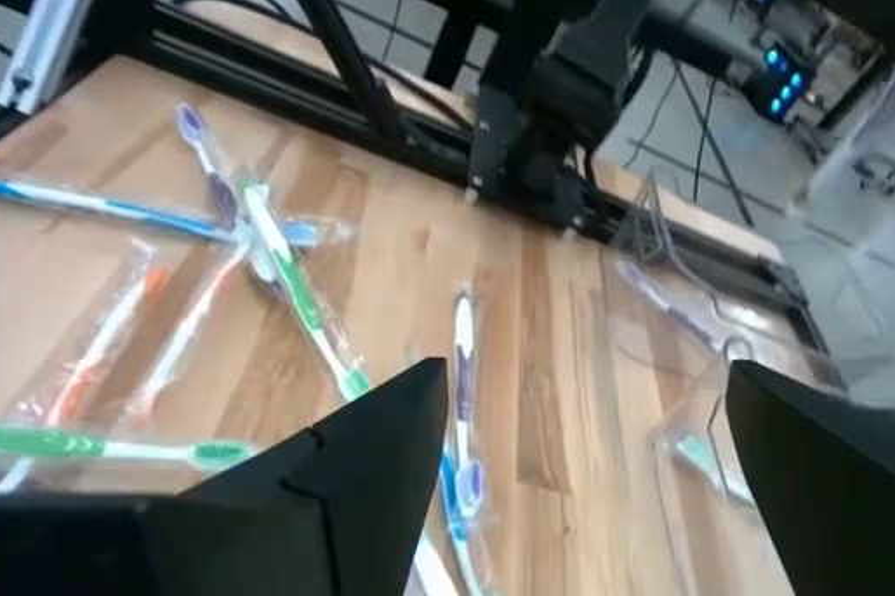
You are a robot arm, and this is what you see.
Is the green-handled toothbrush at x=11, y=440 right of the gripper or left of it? left
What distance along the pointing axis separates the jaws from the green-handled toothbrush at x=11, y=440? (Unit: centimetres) 10.7cm
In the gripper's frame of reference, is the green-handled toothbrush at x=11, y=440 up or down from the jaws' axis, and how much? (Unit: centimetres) down: 9.1cm
